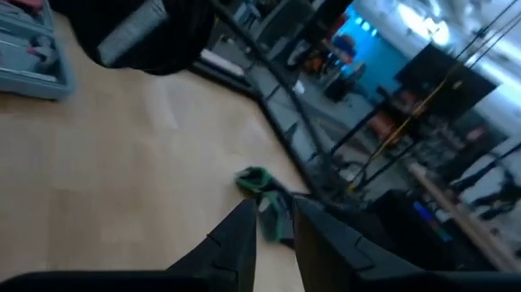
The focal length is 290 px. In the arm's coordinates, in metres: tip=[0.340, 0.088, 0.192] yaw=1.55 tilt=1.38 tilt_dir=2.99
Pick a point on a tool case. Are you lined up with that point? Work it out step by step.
Tool case: pixel (12, 59)
Where the gripper would land if lowered vertically: below the image
Error right in the image ~ -0.228 m
Error up in the image ~ 0.260 m
Image right, in the arm's axes = (cos(yaw), sin(yaw)) = (cos(1.55), sin(1.55)) = (0.021, 1.000)
Image up, in the arm's axes = (-sin(yaw), cos(yaw)) = (-1.000, 0.021)
Move = error right * image right + error up * image up = -0.228 * (0.021, 1.000) + 0.260 * (-1.000, 0.021) = (-0.265, -0.223) m
New position = tip + move = (0.340, 0.088) + (-0.265, -0.223) = (0.075, -0.135) m
Length of the move = sqrt((-0.265)**2 + (-0.223)**2) = 0.346 m
Lined up (within 0.02 m)? 0.346 >= 0.02, so no
